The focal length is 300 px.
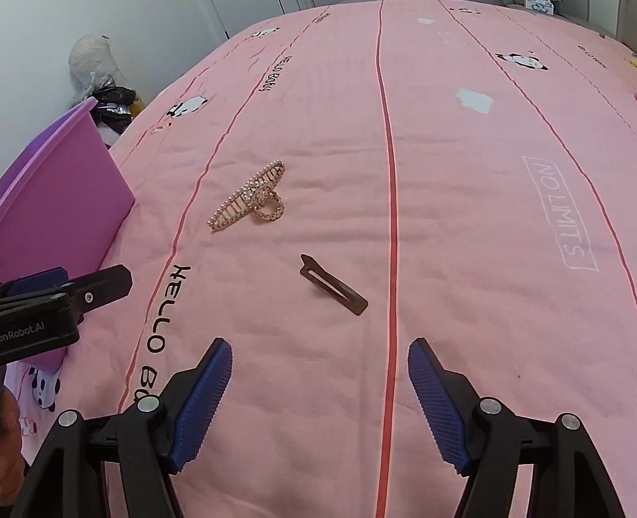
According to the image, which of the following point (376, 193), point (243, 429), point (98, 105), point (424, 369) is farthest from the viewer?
point (98, 105)

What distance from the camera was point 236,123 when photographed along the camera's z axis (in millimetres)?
457

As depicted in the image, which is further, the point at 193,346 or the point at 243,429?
the point at 193,346

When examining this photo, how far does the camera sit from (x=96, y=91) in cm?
116.8

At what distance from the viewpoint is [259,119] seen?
1.455 feet

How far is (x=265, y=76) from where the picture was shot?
1.844 ft

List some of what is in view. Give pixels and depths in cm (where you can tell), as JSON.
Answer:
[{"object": "flat brown snap clip", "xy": [333, 285], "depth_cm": 24.9}, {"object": "purple plastic bin", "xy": [55, 194]}, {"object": "pink bedspread", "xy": [465, 234], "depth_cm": 24.5}]

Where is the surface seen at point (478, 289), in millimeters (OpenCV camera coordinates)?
(127, 23, 214)

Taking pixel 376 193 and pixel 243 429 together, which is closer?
pixel 243 429

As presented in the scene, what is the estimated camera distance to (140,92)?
1730 mm

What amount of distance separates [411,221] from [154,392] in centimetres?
28.7

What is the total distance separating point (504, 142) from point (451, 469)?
35.6 centimetres

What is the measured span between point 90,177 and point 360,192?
351mm

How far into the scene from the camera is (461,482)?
13.9cm

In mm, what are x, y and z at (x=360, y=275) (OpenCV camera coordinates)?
(35, 13, 249)

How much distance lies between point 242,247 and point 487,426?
0.894ft

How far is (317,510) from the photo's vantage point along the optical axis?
0.150 meters

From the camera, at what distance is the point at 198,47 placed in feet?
7.145
